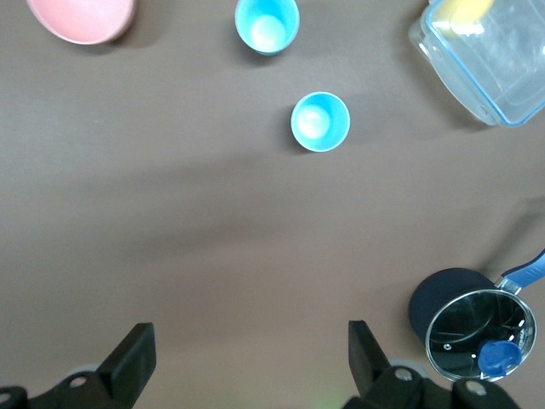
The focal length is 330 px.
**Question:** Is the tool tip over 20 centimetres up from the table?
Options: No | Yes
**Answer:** Yes

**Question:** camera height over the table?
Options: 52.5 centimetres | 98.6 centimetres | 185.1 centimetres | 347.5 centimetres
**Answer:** 52.5 centimetres

